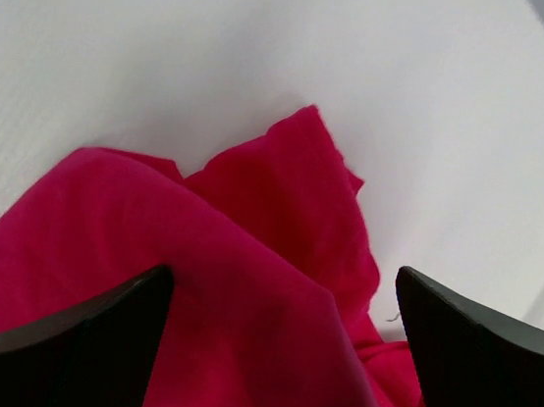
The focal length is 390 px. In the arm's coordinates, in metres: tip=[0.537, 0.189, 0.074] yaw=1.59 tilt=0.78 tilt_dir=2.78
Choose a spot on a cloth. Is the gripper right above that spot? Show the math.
Cloth: pixel (274, 368)
Spot straight below the gripper: (281, 271)
Gap right in the image ~ -0.008 m
Gap up in the image ~ -0.032 m
Image right, in the arm's axes = (cos(yaw), sin(yaw)) = (cos(1.59), sin(1.59)) = (-0.019, 1.000)
Image up, in the arm's axes = (-sin(yaw), cos(yaw)) = (-1.000, -0.019)
Move = gap right * image right + gap up * image up = -0.008 * (-0.019, 1.000) + (-0.032) * (-1.000, -0.019) = (0.032, -0.007) m
New position = tip + move = (0.537, 0.189) + (0.032, -0.007) = (0.569, 0.182) m
Distance to move = sqrt(0.032**2 + (-0.007)**2) = 0.033 m
Lined up (within 0.02 m)? 0.033 >= 0.02, so no
